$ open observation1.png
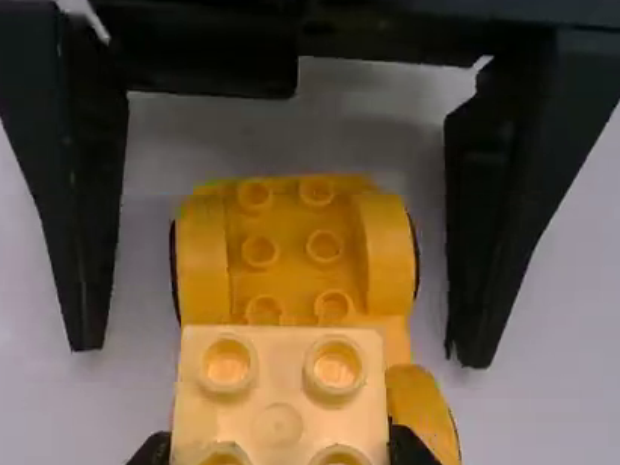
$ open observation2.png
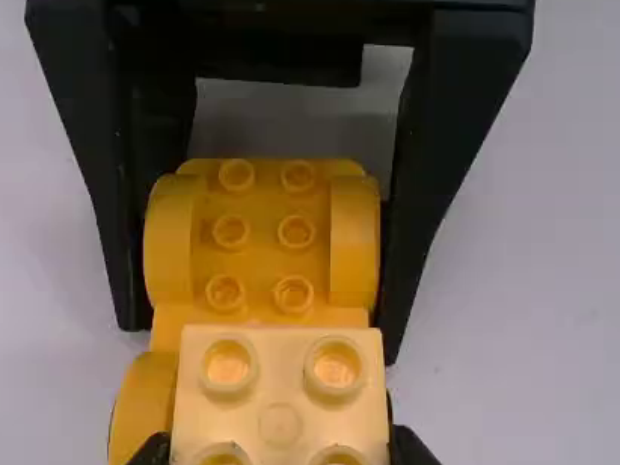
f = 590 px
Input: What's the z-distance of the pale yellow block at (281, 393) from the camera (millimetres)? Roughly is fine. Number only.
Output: 88
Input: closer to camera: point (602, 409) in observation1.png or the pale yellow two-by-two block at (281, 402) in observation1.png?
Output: pale yellow two-by-two block at (281, 402) in observation1.png
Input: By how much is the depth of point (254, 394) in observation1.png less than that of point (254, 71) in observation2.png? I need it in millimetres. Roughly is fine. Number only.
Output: 83
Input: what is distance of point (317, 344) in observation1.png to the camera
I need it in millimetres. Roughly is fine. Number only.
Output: 92
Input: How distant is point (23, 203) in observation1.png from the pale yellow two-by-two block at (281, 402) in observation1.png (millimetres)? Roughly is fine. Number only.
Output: 118
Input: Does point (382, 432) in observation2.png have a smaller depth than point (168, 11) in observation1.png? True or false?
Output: True
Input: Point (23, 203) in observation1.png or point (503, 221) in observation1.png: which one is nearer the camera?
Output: point (503, 221) in observation1.png
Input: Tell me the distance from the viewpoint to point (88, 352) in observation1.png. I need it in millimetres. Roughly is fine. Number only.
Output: 150
